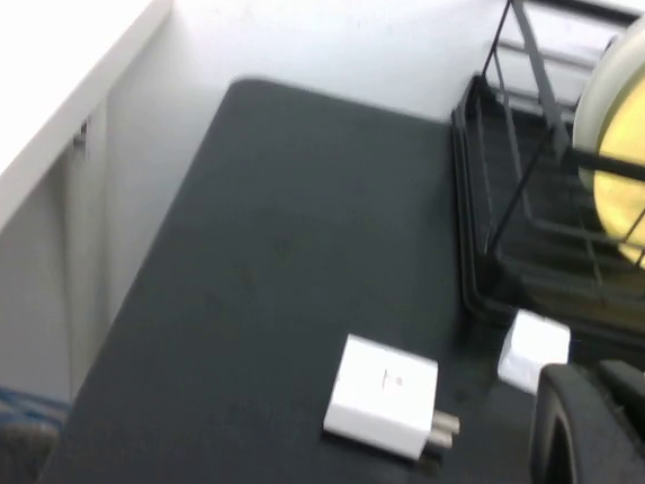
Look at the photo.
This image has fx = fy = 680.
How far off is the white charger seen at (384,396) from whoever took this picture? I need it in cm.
35.5 cm.
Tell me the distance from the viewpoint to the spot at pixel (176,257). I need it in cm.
45.3 cm.
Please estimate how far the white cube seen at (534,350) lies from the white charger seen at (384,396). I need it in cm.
11.4 cm.
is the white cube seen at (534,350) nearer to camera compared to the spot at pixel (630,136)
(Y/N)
Y.
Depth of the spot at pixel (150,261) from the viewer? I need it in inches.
17.6 in.
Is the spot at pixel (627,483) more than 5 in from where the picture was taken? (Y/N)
N.
